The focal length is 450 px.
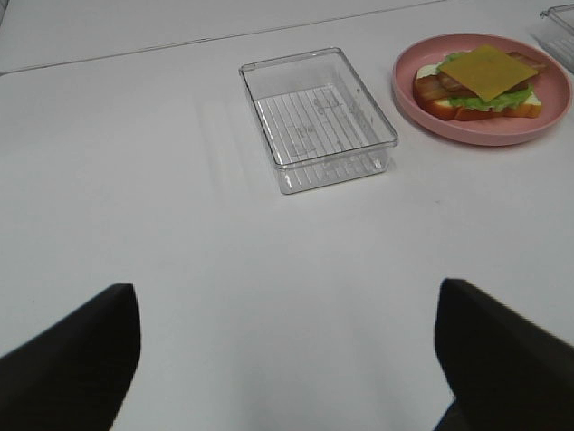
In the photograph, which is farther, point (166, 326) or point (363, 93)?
point (363, 93)

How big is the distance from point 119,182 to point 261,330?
0.787 ft

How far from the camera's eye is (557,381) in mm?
74

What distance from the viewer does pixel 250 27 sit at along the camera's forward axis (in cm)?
69.9

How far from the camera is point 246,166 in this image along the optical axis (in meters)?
0.506

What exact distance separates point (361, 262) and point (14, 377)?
36.5cm

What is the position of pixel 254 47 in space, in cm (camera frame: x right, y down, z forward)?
(-4.8, -25.3, 66.3)

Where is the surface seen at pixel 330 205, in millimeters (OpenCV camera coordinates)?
(46, -10, 465)

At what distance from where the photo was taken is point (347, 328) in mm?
381

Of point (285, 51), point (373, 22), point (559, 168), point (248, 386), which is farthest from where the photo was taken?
point (373, 22)

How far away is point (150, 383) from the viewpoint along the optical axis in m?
0.358

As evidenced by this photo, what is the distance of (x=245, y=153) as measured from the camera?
1.705 feet

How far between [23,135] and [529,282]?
0.582 m

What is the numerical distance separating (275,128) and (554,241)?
1.051 feet

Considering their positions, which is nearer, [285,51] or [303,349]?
[303,349]

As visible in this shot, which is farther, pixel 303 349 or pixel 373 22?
pixel 373 22

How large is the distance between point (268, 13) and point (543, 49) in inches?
16.48

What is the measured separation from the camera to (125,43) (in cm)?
68.0

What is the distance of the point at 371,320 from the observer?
0.385 m

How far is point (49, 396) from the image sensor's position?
0.079 meters

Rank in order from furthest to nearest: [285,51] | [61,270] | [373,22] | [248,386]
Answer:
1. [373,22]
2. [285,51]
3. [61,270]
4. [248,386]

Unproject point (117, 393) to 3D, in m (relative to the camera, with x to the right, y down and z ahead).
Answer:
(-0.040, 0.042, 0.108)

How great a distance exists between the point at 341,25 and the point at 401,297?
1.562 ft
